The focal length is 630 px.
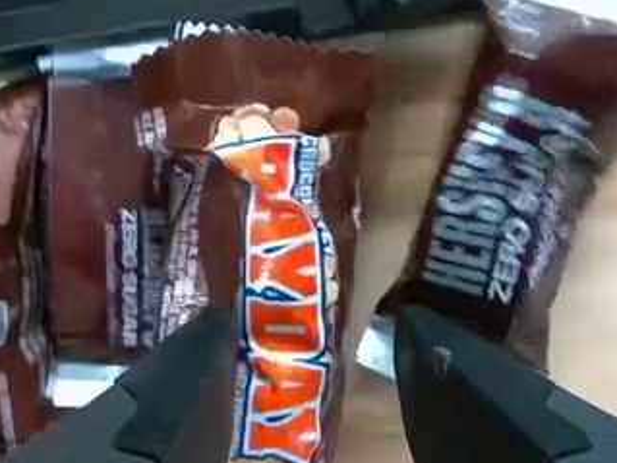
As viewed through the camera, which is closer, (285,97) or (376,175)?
(285,97)

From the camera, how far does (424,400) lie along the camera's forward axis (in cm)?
9.2

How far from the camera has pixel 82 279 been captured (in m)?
0.122

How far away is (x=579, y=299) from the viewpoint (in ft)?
0.372

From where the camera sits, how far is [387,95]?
121mm

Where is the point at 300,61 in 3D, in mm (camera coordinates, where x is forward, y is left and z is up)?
(100, 1, 27)

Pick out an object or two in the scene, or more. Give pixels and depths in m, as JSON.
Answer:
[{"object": "maroon-brown Payday bar", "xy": [271, 262], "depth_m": 0.099}]

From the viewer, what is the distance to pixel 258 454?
0.099 meters

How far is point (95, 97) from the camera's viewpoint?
0.124 m

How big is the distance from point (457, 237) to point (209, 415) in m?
0.050

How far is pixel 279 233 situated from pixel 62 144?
53 mm

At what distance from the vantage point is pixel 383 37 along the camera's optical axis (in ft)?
0.394

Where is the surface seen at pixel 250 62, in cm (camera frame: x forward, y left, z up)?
(9.9, 0.9, 2.7)

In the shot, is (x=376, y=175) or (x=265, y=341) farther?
(x=376, y=175)

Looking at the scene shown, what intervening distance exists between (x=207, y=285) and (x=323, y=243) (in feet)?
0.069

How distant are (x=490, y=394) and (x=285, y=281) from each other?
0.119 ft

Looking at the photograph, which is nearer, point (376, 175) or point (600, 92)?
point (600, 92)

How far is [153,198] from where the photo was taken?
0.403 ft
